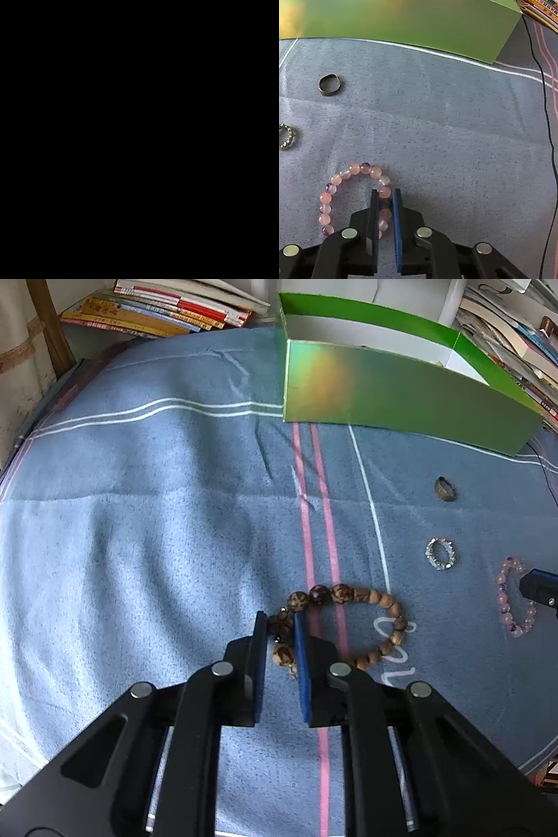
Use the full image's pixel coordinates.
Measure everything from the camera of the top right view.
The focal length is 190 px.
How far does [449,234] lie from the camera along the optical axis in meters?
0.124

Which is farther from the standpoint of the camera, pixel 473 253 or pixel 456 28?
pixel 456 28

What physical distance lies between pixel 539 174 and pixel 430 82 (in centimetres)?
12.9

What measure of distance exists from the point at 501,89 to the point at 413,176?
123 millimetres

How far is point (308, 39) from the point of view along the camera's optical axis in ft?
0.548

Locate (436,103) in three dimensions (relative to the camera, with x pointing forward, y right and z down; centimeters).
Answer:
(15.8, 1.5, -3.0)

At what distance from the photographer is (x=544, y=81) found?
7.53 inches

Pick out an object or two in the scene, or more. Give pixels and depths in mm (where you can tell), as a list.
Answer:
- small sparkling ring (282, 137)
- green box (390, 11): 139 mm
- thin black cable (549, 130)
- dark plain ring (329, 84)
- pink bead bracelet (352, 197)

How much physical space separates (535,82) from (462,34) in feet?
0.339

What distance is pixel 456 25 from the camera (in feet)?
0.483

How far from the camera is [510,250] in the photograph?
4.92 inches

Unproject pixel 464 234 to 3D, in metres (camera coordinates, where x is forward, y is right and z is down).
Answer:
(0.126, 0.035, 0.067)

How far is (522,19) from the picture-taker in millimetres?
226

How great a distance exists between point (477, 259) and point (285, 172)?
13.9 cm

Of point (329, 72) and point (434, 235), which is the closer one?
point (434, 235)

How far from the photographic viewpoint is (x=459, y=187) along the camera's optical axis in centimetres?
13.7

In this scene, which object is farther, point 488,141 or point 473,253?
point 488,141

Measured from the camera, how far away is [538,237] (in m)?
0.131
